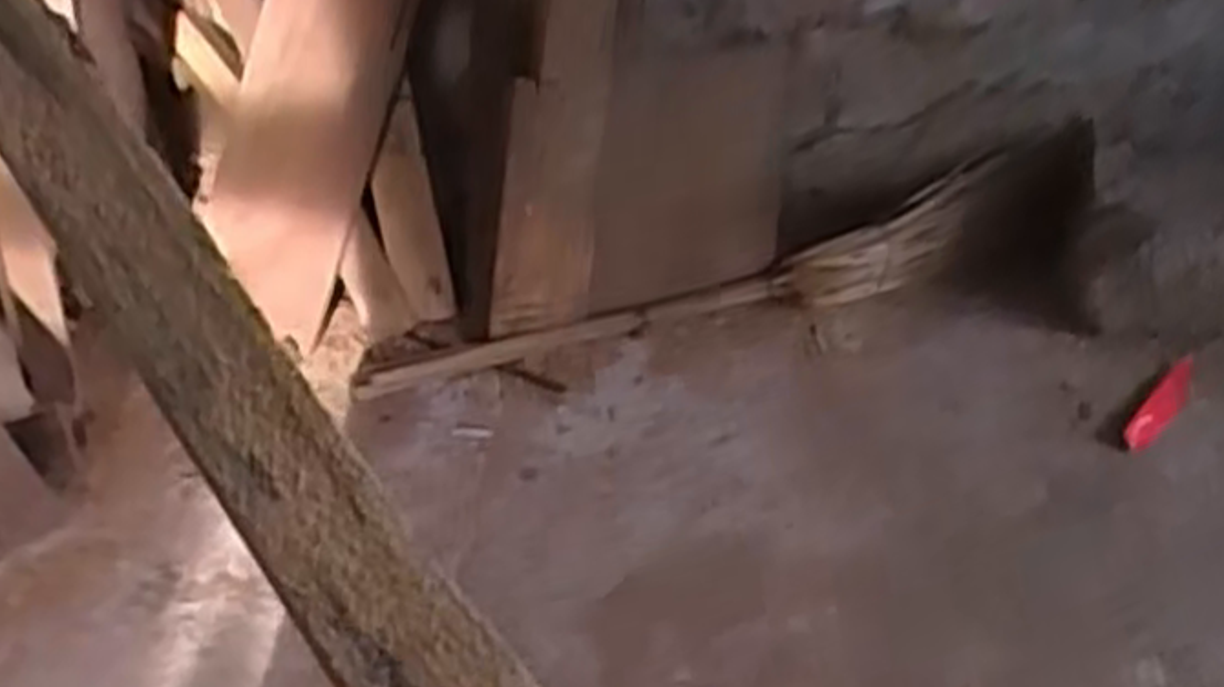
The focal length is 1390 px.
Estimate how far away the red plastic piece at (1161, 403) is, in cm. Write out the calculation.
Edge pixels: (1193, 361), (1127, 448)
Actual size ≈ 13.4 cm
Size in the image = √((1193 - 1127)² + (448 - 361)²) = 109 px
Depth = focal length · actual size / size in the image = 1390 · 13.4 / 109 = 170.9 cm
